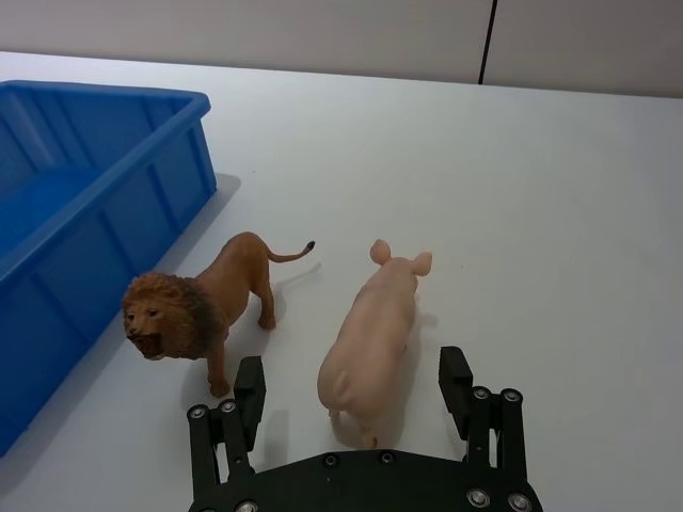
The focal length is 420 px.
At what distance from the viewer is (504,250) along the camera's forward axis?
0.271 m

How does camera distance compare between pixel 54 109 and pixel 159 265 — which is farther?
pixel 54 109

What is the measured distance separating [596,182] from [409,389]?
23.2 centimetres

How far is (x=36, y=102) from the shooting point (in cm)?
31.8

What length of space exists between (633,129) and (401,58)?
24.2 centimetres

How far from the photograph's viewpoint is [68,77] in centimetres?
51.8

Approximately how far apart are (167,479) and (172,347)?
0.062 metres

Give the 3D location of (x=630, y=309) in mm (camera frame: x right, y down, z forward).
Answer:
(162, 30, 233)

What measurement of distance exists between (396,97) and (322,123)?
8.9 centimetres

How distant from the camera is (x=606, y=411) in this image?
192 mm

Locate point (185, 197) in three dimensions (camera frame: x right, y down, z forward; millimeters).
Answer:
(-106, -40, 288)

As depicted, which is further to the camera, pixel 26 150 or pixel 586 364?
pixel 26 150

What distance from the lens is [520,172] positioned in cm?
33.3

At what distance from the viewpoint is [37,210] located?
0.313 metres

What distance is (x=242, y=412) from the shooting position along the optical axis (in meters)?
0.147

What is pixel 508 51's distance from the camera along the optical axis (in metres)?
0.435

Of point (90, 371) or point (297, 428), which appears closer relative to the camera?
point (297, 428)

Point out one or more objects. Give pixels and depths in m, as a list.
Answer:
- blue bin [75,181]: 0.339 m
- counter [567,192]: 0.311 m
- pig figurine [375,321]: 0.178 m
- lion figurine [204,305]: 0.169 m
